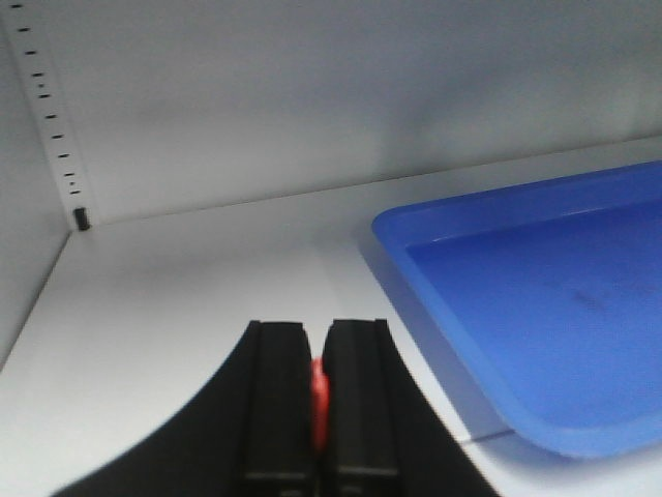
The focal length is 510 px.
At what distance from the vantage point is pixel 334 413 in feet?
0.281

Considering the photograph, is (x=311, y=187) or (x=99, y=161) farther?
(x=311, y=187)

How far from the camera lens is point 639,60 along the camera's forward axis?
1.969 ft

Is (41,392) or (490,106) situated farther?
(490,106)

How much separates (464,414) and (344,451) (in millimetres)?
231

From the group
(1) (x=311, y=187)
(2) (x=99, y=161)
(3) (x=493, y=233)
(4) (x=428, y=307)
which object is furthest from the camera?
(1) (x=311, y=187)

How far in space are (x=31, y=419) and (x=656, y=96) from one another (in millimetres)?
717

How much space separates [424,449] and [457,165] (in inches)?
22.17

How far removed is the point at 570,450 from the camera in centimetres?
22.6

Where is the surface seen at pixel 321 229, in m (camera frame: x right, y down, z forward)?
(0.001, 0.004, 0.493)

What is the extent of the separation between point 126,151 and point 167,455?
495 millimetres

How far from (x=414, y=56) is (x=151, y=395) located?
41.6cm

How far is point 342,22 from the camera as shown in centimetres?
51.2

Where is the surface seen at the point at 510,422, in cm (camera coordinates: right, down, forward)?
(8.9, 9.3, 24.0)

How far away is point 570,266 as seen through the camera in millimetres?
397

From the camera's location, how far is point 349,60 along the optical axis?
0.530 m

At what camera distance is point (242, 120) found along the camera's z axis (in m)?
0.532

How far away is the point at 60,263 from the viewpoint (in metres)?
0.475

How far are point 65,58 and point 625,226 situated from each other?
1.709ft

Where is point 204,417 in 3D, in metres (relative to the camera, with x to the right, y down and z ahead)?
(-0.018, 0.030, 0.079)

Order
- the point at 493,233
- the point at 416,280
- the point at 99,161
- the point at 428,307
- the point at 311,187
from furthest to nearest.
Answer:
the point at 311,187 → the point at 99,161 → the point at 493,233 → the point at 416,280 → the point at 428,307

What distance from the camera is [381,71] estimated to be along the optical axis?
54.2cm

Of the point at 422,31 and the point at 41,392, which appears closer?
the point at 41,392
